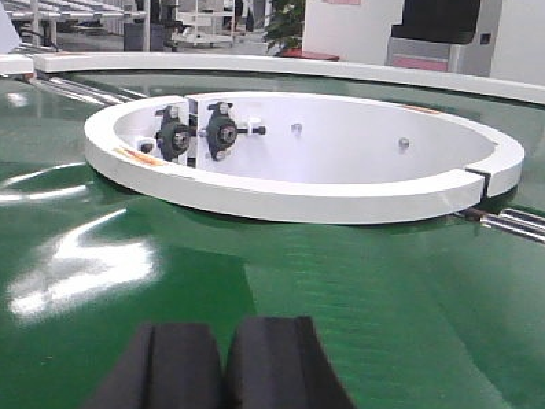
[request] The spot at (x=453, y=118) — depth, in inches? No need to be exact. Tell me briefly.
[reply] From the viewpoint of this photo, the spot at (x=453, y=118) is 43 in away.
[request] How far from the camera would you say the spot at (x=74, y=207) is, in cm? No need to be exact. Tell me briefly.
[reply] Measured from the camera, the spot at (x=74, y=207) is 69 cm away.
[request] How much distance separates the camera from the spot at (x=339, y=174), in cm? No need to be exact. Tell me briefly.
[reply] The spot at (x=339, y=174) lies at roughly 122 cm from the camera.
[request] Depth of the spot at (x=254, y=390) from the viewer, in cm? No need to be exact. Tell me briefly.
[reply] The spot at (x=254, y=390) sits 10 cm from the camera.
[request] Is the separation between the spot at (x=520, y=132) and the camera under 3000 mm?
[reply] Yes.
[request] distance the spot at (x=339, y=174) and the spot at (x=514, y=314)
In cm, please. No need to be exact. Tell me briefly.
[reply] The distance from the spot at (x=339, y=174) to the spot at (x=514, y=314) is 69 cm.
